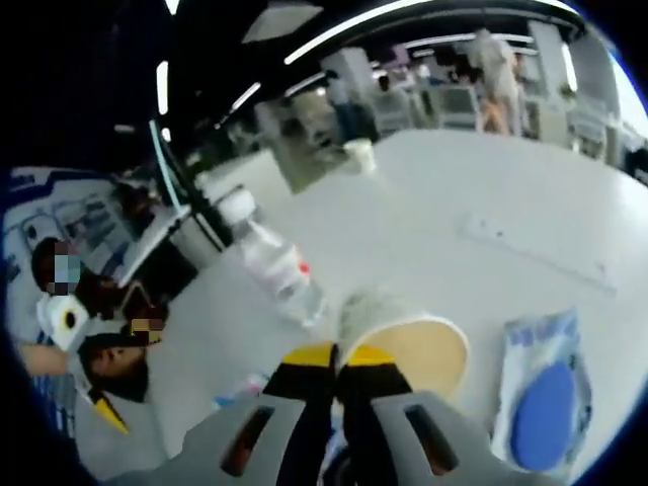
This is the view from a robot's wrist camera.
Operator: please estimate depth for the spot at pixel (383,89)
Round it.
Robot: Approx. 82 inches
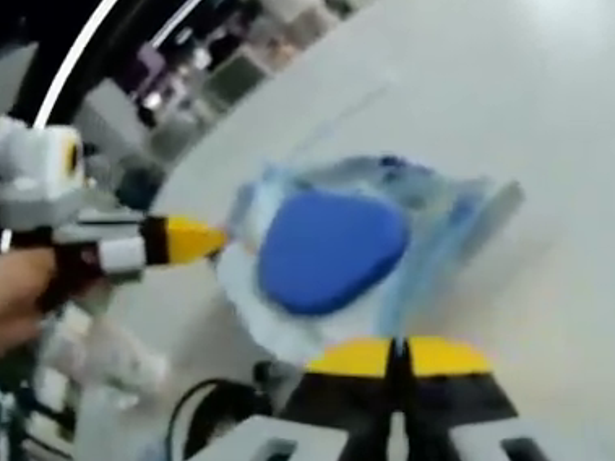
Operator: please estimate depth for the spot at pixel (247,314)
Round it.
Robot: Approx. 8 inches
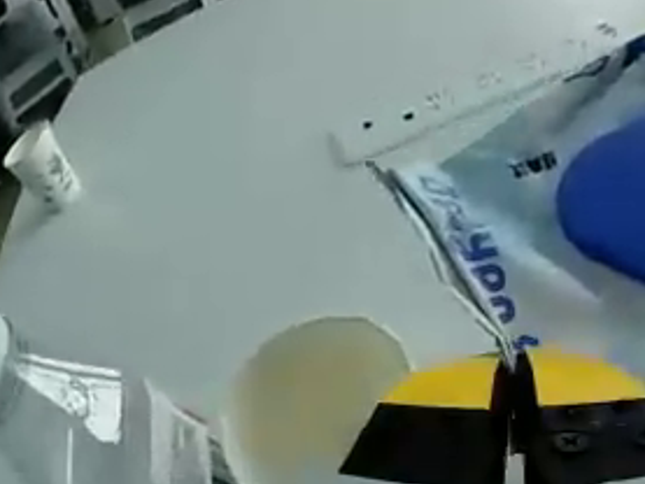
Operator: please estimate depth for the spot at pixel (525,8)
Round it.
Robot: Approx. 17 inches
